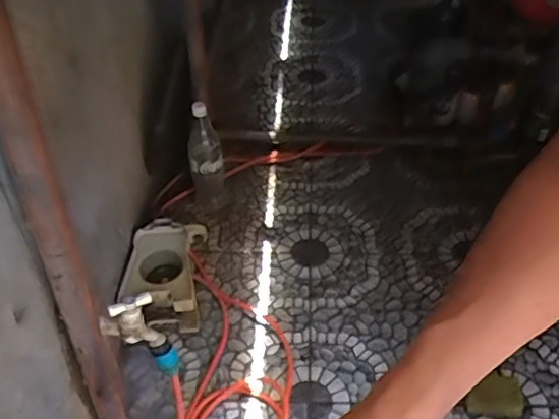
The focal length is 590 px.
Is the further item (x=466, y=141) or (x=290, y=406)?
(x=466, y=141)

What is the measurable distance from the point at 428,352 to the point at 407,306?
1005mm

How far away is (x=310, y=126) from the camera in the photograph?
1.862 meters

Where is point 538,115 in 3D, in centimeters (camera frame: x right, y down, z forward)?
(72.6, -26.4, 164.8)

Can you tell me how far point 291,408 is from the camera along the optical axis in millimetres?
1191

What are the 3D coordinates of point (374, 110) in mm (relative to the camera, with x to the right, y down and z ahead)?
(302, -316, 1885)

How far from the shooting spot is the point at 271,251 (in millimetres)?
1490

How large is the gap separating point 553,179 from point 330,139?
1.420 meters

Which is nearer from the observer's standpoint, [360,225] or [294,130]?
[360,225]

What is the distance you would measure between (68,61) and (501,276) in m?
0.940

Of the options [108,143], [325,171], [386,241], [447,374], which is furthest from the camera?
[325,171]

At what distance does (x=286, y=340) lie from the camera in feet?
4.290

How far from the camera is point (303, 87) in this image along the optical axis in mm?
1997

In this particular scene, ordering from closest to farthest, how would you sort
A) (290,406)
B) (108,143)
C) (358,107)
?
(290,406) → (108,143) → (358,107)

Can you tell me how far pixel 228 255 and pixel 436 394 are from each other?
1150mm

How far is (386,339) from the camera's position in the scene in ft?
4.231

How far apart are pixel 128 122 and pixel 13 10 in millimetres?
691

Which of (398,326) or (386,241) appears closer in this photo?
(398,326)

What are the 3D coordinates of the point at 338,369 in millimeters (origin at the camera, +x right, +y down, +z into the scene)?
(125, 337, 1246)

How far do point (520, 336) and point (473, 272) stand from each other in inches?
2.11

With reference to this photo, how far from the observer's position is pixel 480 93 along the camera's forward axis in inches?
68.18

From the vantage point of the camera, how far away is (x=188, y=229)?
140.1 cm

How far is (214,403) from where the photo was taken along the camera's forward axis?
1.211 m
